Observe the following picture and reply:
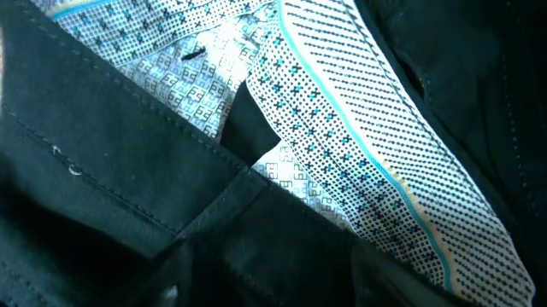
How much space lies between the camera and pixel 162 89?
11.7 cm

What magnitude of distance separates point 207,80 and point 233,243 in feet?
0.215

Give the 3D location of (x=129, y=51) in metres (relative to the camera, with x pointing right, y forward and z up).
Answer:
(-0.060, 0.114, 0.043)

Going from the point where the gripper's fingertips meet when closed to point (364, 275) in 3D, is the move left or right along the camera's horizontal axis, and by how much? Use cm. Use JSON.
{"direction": "right", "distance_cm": 2.8}

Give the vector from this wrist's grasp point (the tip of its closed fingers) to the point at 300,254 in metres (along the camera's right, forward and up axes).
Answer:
(0.010, 0.005, -0.003)

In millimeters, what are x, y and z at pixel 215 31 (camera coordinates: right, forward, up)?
(-23, 111, 49)

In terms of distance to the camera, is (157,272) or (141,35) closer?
(157,272)

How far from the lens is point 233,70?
0.367 feet

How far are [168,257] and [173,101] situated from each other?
0.220ft

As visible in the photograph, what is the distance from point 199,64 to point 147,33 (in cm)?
2.4

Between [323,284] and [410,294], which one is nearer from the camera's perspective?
[410,294]

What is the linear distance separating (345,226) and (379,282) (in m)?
0.041

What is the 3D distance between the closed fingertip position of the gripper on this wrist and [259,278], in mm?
12

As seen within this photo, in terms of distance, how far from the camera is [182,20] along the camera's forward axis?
0.111 metres

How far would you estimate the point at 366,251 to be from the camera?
0.270 feet

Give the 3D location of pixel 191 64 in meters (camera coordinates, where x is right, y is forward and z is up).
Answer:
(-0.034, 0.114, 0.037)

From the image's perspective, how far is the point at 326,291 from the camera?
0.331 feet

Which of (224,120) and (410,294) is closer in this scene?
(410,294)

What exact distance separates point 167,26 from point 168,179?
0.203ft

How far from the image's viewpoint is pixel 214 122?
11.6 cm

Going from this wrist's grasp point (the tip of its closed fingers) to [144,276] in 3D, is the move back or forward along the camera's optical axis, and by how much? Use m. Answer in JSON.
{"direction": "back", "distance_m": 0.029}

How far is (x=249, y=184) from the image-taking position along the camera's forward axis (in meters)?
0.099

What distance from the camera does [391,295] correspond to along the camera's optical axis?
0.065 metres

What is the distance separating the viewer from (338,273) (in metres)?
0.101
